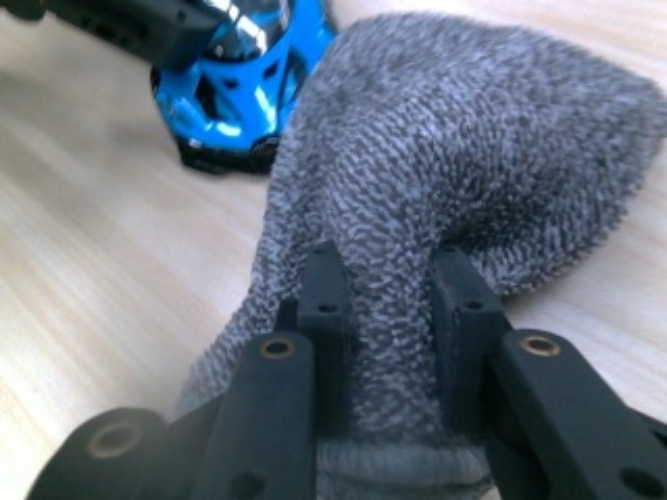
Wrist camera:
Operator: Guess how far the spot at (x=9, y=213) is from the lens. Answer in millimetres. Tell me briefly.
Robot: The spot at (x=9, y=213) sits 172 millimetres from the camera.
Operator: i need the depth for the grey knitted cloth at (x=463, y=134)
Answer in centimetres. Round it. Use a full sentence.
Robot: The grey knitted cloth at (x=463, y=134) is at a depth of 9 centimetres.
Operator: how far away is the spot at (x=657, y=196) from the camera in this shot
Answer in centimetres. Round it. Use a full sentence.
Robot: The distance between the lens and the spot at (x=657, y=196) is 13 centimetres.
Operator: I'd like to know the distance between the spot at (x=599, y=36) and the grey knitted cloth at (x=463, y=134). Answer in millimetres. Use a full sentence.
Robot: The real-world distance between the spot at (x=599, y=36) and the grey knitted cloth at (x=463, y=134) is approximately 111 millimetres.
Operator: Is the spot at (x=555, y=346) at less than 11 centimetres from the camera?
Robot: yep
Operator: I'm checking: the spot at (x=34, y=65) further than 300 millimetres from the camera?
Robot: nope
